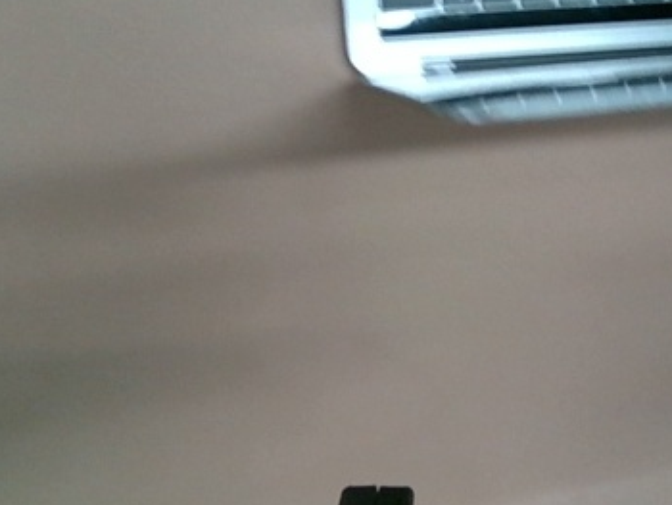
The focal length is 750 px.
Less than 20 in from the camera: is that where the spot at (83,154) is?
Yes.
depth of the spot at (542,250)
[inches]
15.5
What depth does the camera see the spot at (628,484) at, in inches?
18.0
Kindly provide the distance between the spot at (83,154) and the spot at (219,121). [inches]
2.5
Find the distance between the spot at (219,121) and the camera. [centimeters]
35.5
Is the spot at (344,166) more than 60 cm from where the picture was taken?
No.
